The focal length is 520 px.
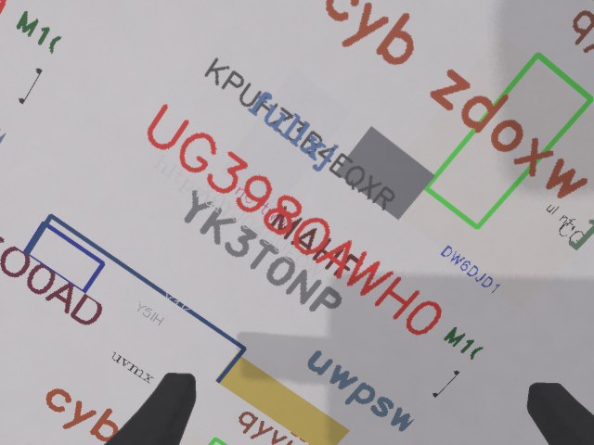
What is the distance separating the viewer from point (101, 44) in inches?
4.40

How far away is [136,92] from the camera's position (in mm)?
114

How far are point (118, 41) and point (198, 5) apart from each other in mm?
19

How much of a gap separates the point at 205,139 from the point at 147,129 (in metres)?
0.01

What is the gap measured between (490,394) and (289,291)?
2.23 inches

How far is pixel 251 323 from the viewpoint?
127mm

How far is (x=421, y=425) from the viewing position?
0.13 metres

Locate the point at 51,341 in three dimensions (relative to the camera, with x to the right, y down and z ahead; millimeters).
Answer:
(-62, 30, 131)

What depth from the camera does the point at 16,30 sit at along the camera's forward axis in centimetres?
11.2

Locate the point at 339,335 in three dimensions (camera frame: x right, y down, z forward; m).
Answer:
(0.010, 0.028, 0.127)

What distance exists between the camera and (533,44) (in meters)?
0.11

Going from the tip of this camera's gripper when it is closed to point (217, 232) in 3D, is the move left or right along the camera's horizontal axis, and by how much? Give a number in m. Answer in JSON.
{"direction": "left", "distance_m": 0.032}

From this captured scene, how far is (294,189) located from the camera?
4.65 inches

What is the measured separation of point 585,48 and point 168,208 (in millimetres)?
96

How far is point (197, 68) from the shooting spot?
11.2 centimetres

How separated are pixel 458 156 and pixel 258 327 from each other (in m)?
0.06

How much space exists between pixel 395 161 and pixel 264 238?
3.5cm

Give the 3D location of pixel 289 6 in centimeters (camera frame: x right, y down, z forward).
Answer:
(-0.2, -4.5, 10.8)

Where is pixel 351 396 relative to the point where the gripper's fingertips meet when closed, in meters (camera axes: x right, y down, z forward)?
(0.001, 0.009, 0.025)

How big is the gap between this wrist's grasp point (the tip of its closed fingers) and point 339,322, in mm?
23

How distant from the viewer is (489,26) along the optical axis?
4.23 inches
